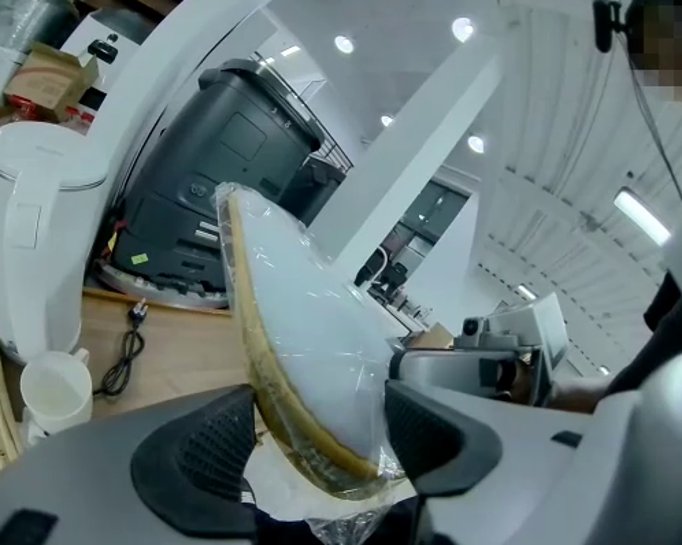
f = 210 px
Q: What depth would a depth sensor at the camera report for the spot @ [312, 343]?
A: about 3.8 inches
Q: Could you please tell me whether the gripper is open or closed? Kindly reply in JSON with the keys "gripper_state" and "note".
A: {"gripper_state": "open", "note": "The jaws are apart, with a plastic-wrapped item between them."}
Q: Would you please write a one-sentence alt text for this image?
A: A wide-angle view from a gripper shows a white and tan item in clear plastic between its jaws, with a cluttered indoor workspace behind.
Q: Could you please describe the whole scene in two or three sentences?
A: The camera looks out past two dark, textured gripper jaws, which have a white, tan-edged item in clear plastic between them. On the left are a white kettle-like jug, a white mug, a black cable with a plug and a large dark grey case on a wooden surface. The indoor space behind has white walls, a ribbed white ceiling and bright lights, and part of a person is visible on the right.
